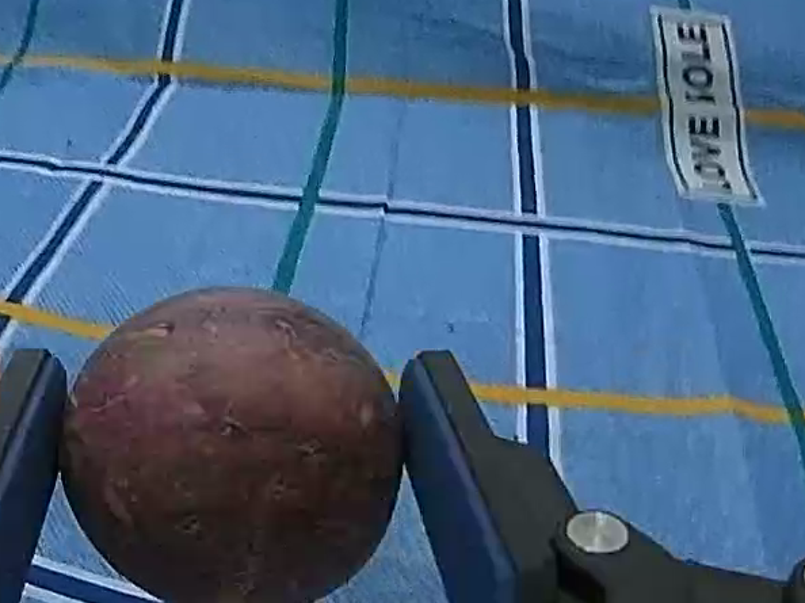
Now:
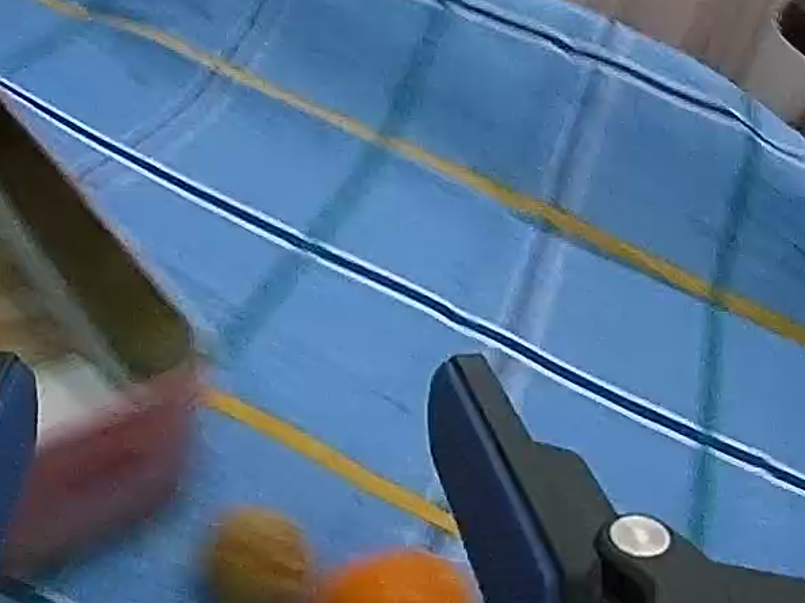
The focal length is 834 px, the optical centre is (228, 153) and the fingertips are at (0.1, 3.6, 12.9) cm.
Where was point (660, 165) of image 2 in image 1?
out of view
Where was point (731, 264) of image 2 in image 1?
[345, 52]
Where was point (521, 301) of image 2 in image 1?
[126, 141]
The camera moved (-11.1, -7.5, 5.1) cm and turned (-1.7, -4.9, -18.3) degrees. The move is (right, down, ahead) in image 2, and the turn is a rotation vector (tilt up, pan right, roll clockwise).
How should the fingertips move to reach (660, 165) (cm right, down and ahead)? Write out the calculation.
Same point in image 1: out of view, so can't triangulate
Depth ≈ 31.4 cm
Right of the camera ≈ 18.0 cm
Down from the camera ≈ 0.5 cm
Offset = (right, down, depth) - fingertips = (18.0, 0.5, 31.4) - (0.1, 3.6, 12.9) = (17.9, -3.1, 18.5) cm
Is that point where the fingertips would close? no
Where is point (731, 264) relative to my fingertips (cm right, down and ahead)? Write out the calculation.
Same point in image 1: (345, 52)
Lens distortion: too large to triangulate
Depth ≈ 29.3 cm
Right of the camera ≈ 20.5 cm
Down from the camera ≈ 4.5 cm
Offset = (right, down, depth) - fingertips = (20.5, 4.5, 29.3) - (0.1, 3.6, 12.9) = (20.4, 0.9, 16.4) cm
Is that point where the fingertips would close? no
